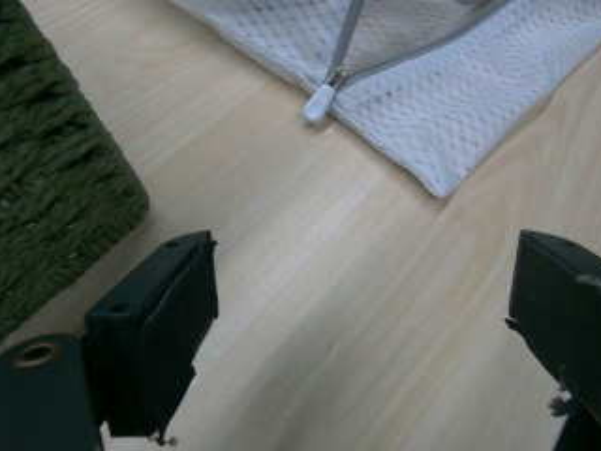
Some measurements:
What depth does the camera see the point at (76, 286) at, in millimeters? Roughly 162 mm.
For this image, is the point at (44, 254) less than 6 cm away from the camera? Nope.
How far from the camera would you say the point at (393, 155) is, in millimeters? Roughly 188 mm from the viewpoint.
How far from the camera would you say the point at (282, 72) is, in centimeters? That's 21 cm.
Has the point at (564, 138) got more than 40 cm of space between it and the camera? Nope.
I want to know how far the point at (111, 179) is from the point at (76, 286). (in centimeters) That's roughly 5 cm.
